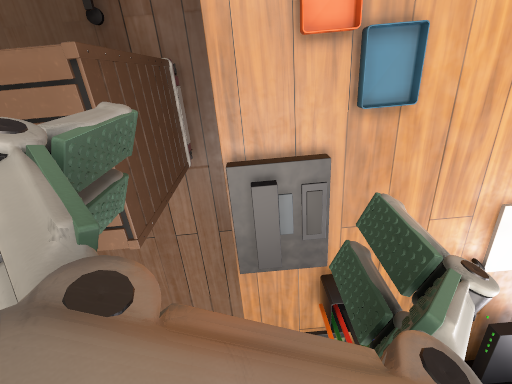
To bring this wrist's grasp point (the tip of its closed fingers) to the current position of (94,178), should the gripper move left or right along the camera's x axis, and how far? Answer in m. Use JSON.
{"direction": "left", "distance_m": 0.051}

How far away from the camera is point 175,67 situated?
1284mm

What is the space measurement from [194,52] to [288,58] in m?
0.840

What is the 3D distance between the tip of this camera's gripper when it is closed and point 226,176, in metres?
0.631

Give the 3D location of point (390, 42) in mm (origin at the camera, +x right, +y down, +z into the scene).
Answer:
(320, -355, 627)

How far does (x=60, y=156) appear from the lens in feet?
0.231

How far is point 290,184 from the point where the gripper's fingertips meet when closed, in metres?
0.601

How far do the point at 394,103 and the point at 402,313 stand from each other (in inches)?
27.86

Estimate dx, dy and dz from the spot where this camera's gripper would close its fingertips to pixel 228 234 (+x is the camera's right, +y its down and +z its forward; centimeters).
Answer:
(-17.6, 27.3, 159.5)

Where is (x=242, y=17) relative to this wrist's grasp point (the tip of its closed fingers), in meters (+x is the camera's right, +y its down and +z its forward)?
(-0.027, -0.400, 0.470)

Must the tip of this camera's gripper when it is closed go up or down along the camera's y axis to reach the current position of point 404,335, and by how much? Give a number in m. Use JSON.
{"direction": "down", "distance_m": 0.023}

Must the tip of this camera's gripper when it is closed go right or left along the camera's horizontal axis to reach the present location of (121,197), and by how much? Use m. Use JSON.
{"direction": "left", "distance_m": 0.058}

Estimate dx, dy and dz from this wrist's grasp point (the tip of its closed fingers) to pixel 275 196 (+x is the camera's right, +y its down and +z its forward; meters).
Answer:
(0.055, 0.008, 0.566)

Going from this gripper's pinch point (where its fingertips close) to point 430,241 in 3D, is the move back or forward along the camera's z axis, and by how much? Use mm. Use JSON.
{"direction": "back", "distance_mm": 33}

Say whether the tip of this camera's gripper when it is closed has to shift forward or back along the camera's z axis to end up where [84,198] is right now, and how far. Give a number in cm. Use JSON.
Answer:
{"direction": "back", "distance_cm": 3.3}

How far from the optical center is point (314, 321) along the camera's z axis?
100.3 centimetres

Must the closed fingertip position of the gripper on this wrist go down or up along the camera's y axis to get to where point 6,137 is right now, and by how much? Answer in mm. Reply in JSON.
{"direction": "up", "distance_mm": 16}

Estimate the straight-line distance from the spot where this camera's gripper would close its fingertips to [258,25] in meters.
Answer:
0.614

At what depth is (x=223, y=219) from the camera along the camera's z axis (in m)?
1.677

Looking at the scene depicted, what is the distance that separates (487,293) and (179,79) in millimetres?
1469
